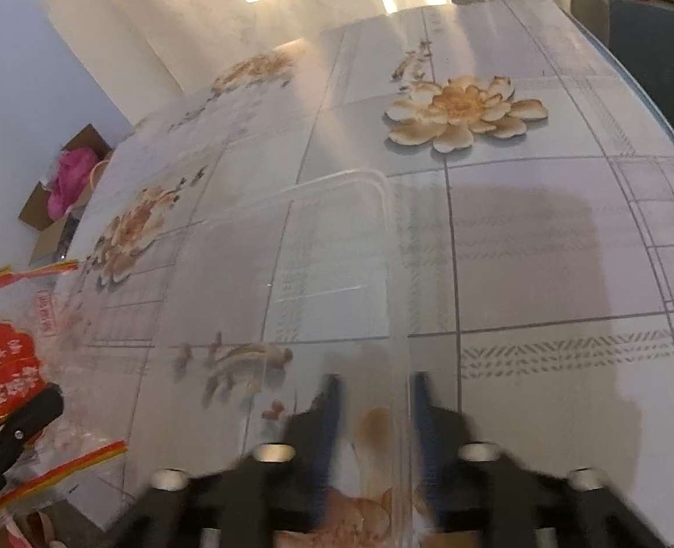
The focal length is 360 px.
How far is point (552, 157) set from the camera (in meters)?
0.16

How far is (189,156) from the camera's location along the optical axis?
1.069ft

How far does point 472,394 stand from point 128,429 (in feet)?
0.65

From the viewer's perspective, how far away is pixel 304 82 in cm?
30.8

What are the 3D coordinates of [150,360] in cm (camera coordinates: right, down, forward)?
(-11.9, 5.1, 19.8)

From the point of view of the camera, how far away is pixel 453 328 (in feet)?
0.43

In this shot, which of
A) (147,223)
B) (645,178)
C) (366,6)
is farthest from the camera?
(366,6)

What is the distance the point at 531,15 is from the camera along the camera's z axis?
0.24 meters

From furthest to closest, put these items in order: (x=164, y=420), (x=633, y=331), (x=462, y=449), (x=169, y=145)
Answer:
(x=169, y=145), (x=164, y=420), (x=633, y=331), (x=462, y=449)

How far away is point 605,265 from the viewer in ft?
0.39

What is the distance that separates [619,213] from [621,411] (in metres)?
0.09

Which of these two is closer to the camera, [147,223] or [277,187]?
[277,187]

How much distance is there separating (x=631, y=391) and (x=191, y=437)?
0.647ft

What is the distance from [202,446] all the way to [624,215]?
0.23 meters

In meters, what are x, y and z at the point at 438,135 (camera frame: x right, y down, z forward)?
(0.058, -0.083, 0.195)

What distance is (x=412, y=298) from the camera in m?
0.15

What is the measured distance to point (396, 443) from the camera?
0.12m

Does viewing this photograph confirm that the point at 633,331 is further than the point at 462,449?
Yes

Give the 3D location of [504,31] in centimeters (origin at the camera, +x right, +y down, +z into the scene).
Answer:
(14.2, -22.6, 24.1)

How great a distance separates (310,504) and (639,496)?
0.11m

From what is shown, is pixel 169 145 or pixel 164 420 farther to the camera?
pixel 169 145

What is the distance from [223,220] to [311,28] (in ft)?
2.95

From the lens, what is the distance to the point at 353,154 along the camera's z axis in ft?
0.70
